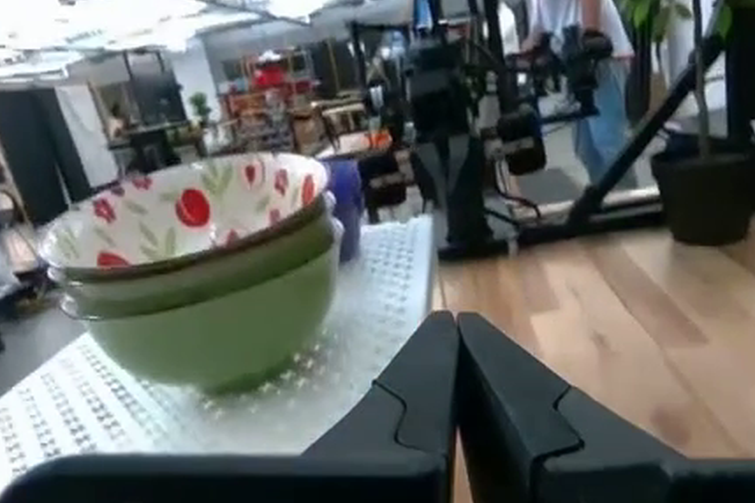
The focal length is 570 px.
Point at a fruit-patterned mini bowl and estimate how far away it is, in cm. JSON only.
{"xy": [185, 215], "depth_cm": 29.0}
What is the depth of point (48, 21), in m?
4.586
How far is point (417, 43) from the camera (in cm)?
57.6
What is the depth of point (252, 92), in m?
4.604
